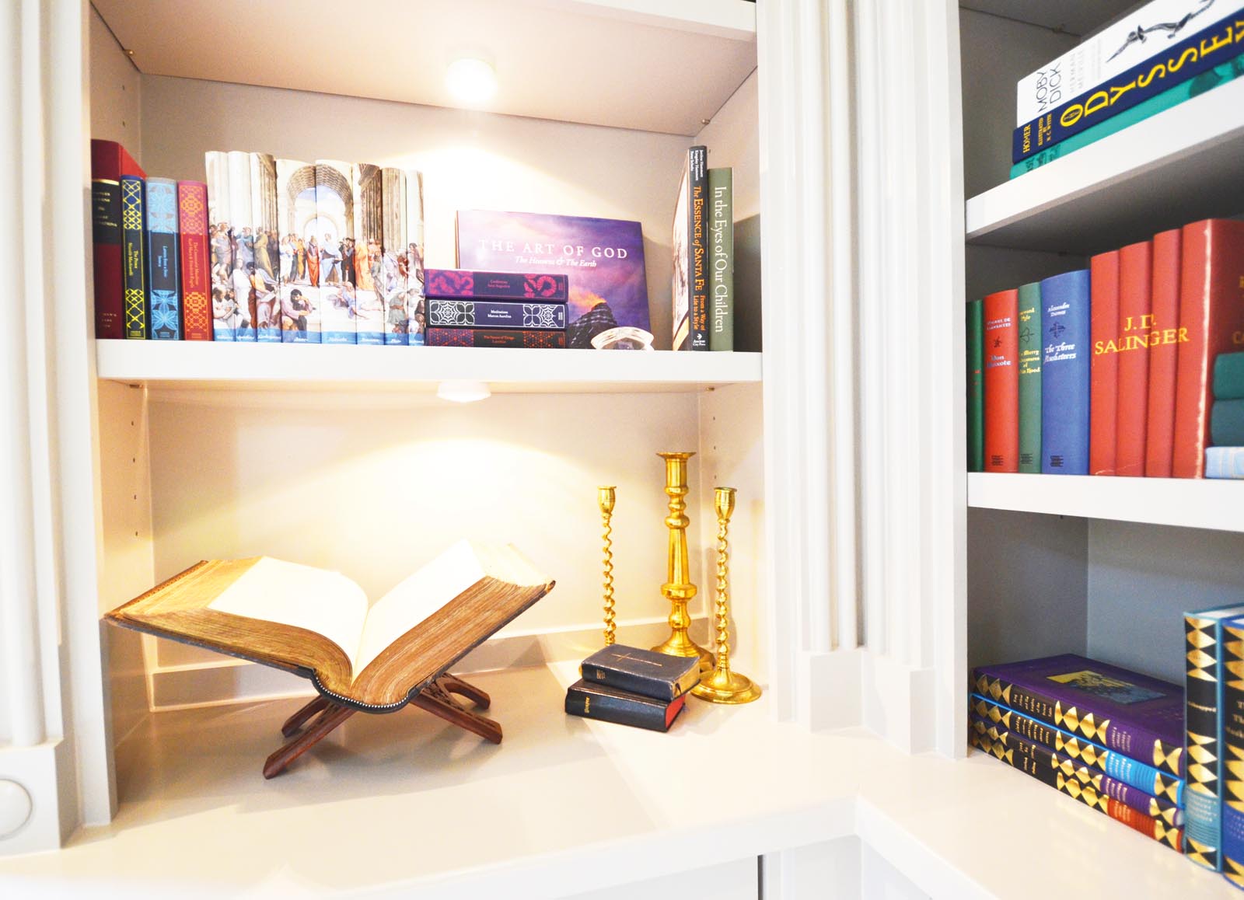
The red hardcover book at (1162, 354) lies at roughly 642 mm from the camera.
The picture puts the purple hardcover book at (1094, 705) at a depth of 725 mm.
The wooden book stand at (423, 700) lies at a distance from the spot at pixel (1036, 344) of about 724 mm.
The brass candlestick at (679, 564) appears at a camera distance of 1058 mm.
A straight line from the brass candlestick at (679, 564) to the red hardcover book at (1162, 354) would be 605 mm long.
